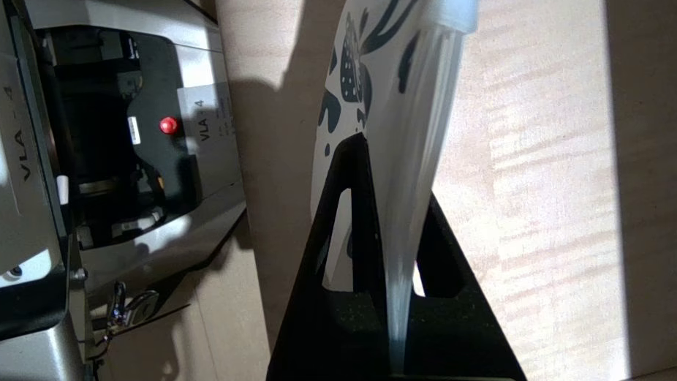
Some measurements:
(1) the depth at the surface at (575,126)?
a) 26 cm b) 13 cm c) 37 cm d) 18 cm
Solution: a) 26 cm
(2) which of the surface at (153,221) and the surface at (17,297) does the camera see from farther away
a) the surface at (153,221) b) the surface at (17,297)
Solution: a) the surface at (153,221)
(3) Quick check: how far is the surface at (477,177) from the surface at (279,31)?
a) 22 cm b) 13 cm
Solution: b) 13 cm
(4) Checking: how far is the surface at (279,31) from my camera right now?
a) 23 cm b) 109 cm c) 50 cm
Solution: a) 23 cm
(5) Is the surface at (477,177) farther from the camera than the surface at (142,129), or is it the other way around?
a) the surface at (477,177) b) the surface at (142,129)
Solution: b) the surface at (142,129)
(6) I need to know if the surface at (566,127) is closer than 10 cm to the camera.
a) No b) Yes
Solution: a) No
